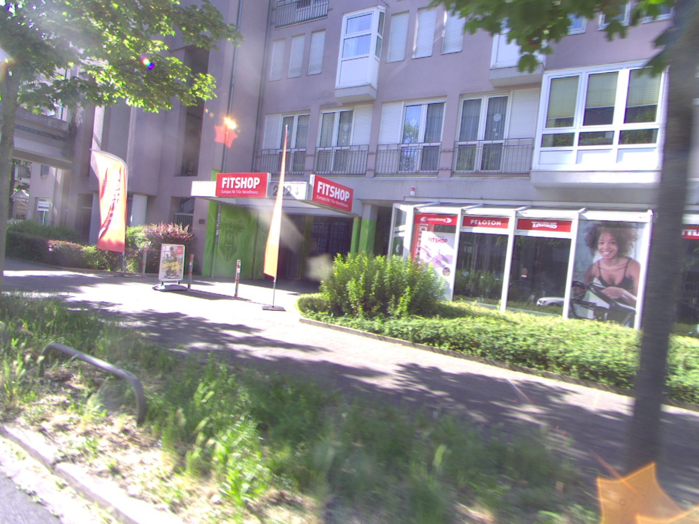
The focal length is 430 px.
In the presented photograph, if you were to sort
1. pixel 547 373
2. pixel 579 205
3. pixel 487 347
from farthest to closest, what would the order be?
pixel 579 205 → pixel 487 347 → pixel 547 373

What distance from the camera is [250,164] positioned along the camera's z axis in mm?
17192

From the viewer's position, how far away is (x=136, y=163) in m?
17.2

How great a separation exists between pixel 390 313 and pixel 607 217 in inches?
204

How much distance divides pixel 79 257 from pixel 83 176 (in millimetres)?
9768

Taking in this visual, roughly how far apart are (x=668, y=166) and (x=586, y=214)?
8406mm

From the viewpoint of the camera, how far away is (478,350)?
630 cm

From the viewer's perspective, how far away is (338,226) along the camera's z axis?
23795mm

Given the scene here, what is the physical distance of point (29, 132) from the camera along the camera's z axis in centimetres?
2032

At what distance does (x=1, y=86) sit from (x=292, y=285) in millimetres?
11323

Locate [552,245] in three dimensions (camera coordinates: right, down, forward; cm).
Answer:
(687, -54, 1421)

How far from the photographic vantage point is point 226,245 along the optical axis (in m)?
16.6

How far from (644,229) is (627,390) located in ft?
15.5

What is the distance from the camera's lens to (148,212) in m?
17.9

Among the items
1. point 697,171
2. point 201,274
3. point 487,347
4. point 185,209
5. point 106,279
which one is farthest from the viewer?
point 185,209

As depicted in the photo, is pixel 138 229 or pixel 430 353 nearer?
pixel 430 353

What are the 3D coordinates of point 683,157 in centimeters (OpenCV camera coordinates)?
(132, -40, 166)

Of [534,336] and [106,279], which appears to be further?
[106,279]

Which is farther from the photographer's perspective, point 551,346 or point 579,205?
point 579,205

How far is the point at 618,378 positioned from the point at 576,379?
0.49 metres

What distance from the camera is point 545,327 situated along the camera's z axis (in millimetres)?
6503

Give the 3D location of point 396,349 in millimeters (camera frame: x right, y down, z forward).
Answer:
(735, 1320, 6648)

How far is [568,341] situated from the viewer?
19.9 ft
